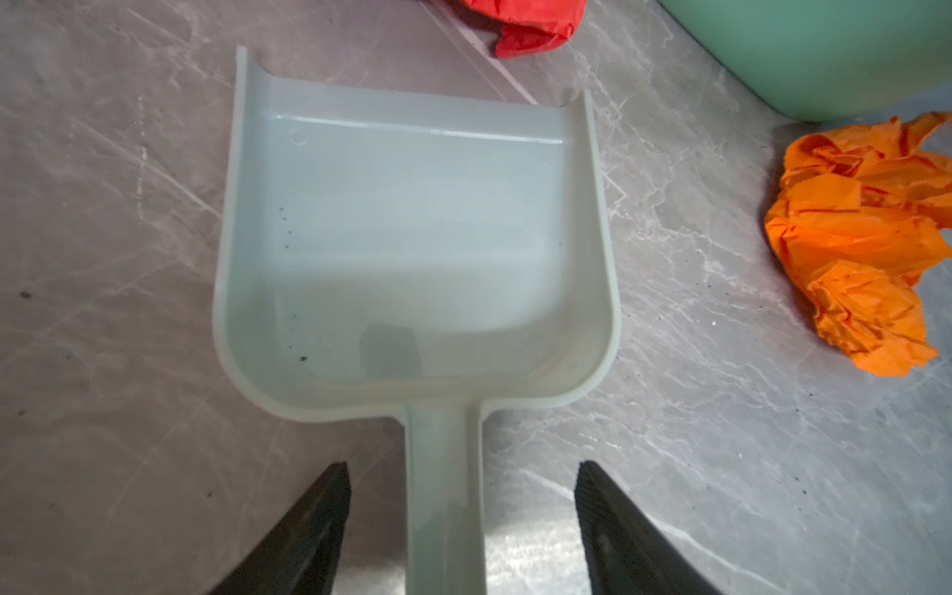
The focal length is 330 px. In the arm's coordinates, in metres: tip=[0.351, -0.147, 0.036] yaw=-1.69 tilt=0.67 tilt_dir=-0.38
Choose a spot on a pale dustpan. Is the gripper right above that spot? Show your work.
Pale dustpan: at (412, 232)
Spot straight below the gripper: (462, 483)
Error right in the image: about -0.013 m
Error up in the image: about 0.076 m
Image right, in the arm's axes = (cos(yaw), sin(yaw)) = (cos(-1.69), sin(-1.69)) = (-0.119, -0.993)
Image up, in the arm's axes = (-sin(yaw), cos(yaw)) = (0.993, -0.119)
Move = error right * image right + error up * image up = -0.013 * (-0.119, -0.993) + 0.076 * (0.993, -0.119) = (0.077, 0.004) m
Goal = tip + move = (0.351, -0.147) + (0.077, 0.004) = (0.428, -0.143) m
Distance to move = sqrt(0.077^2 + 0.004^2) = 0.077 m
Lined up (within 0.02 m)? 0.077 >= 0.02, so no
